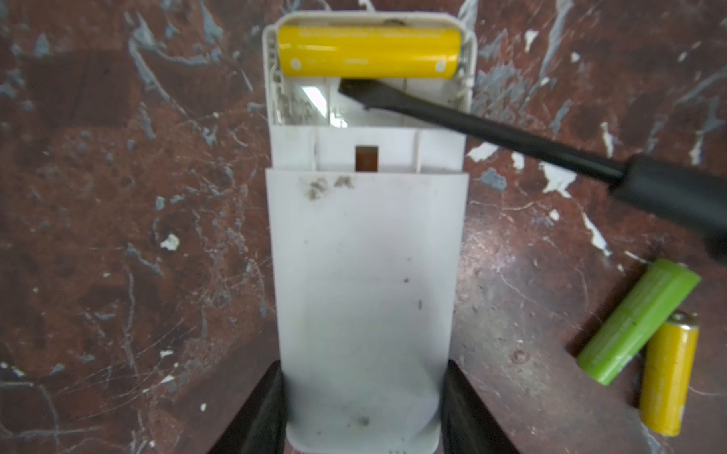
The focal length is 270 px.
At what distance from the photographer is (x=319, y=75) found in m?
0.07

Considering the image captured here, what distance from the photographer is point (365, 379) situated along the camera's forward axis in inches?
3.20

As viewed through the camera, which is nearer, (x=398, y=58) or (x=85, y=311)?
(x=398, y=58)

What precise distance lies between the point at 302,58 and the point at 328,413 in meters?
0.10

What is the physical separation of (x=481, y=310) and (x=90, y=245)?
0.448 feet

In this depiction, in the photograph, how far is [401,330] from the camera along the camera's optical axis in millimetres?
77

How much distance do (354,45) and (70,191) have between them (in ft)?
0.33

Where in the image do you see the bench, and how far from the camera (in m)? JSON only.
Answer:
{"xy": [109, 234], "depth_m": 0.092}

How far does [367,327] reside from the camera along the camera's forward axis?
0.251 ft

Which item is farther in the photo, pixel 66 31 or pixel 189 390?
pixel 189 390

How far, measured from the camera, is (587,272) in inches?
3.56

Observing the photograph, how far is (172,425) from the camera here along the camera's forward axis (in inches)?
4.41

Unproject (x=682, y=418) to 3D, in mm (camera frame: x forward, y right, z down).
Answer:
(105, 126, 71)

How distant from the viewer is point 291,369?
83mm

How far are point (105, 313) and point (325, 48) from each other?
0.377 ft

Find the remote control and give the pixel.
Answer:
[366,276]

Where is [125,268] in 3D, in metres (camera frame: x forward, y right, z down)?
(0.095, -0.083, 0.013)

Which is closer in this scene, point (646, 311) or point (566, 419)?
point (646, 311)

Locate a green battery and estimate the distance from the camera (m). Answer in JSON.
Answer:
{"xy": [638, 321], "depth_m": 0.086}

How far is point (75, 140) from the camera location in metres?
0.08
